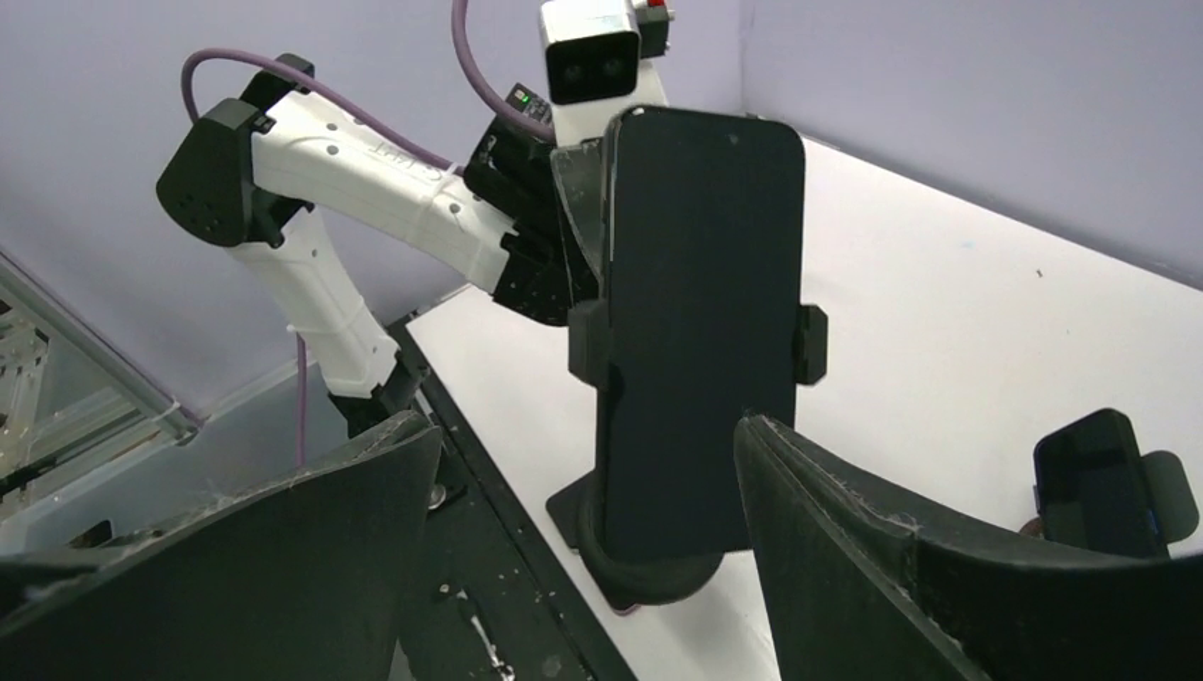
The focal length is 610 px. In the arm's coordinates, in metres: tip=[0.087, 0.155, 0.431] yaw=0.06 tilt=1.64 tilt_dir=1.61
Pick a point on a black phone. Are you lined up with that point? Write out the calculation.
Black phone: pixel (704, 170)
Where the gripper would land if lowered straight down: (637, 535)
Gap right in the picture ≈ 0.039 m
Gap up in the picture ≈ 0.083 m
Picture right, in the arm's axes = (cos(yaw), sin(yaw)) = (cos(0.06), sin(0.06)) = (0.998, 0.060)
Picture up, in the arm's axes = (-sin(yaw), cos(yaw)) = (-0.060, 0.998)
Move = gap right × picture right + gap up × picture up = 0.039 × (0.998, 0.060) + 0.083 × (-0.060, 0.998) = (0.034, 0.085) m
Target = tip + move = (0.087, 0.155) + (0.034, 0.085) = (0.121, 0.240) m
Distance to move = √(0.034² + 0.085²) = 0.092 m
Lined up (within 0.02 m)? 0.092 ≥ 0.02, so no
